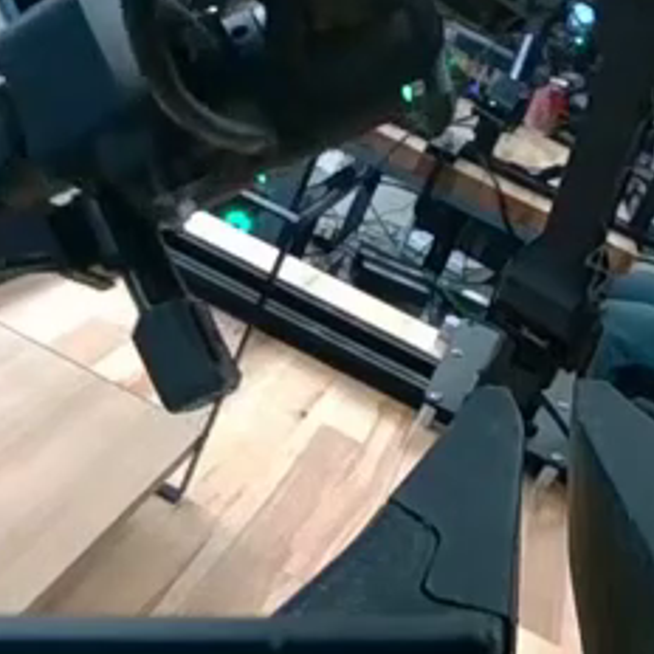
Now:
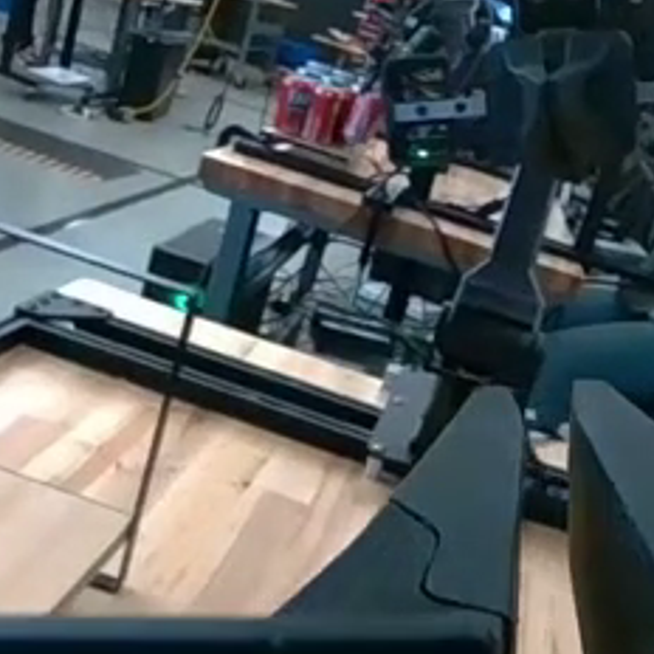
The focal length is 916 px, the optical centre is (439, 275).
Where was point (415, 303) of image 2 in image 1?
[457, 257]
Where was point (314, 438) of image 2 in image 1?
[371, 378]
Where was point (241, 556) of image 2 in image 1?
[296, 484]
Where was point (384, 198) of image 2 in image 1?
[449, 148]
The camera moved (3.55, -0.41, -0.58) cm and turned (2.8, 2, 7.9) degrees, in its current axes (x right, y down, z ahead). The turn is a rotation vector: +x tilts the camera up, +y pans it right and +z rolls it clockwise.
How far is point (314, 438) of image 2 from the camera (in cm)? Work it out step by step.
Same point in image 1: (371, 378)
Lens distortion: small
Corrected for the turn = (371, 378) rotated by (-2.8, -2, -7.9) degrees = (356, 435)
Parallax in x = 356 − 314 = 42 px
Pixels from centre = 356 − 439 = -83 px
Depth = (focal length × move right − pixels from centre × move ahead) / parallax = (916 × 3.55 − (-83) × (-0.58)) / 42 = (3251.8 − 48.14) / 42 = 3203.66 / 42 = 76.3 cm
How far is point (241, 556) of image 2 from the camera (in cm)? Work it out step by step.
Same point in image 1: (296, 484)
Lens distortion: small
Corrected for the turn = (296, 484) rotated by (-2.8, -2, -7.9) degrees = (295, 553)
Parallax in x = 295 − 241 = 54 px
Pixels from centre = 295 − 439 = -144 px
Depth = (focal length × move right − pixels from centre × move ahead) / parallax = (916 × 3.55 − (-144) × (-0.58)) / 54 = (3251.8 − 83.52) / 54 = 3168.28 / 54 = 58.7 cm
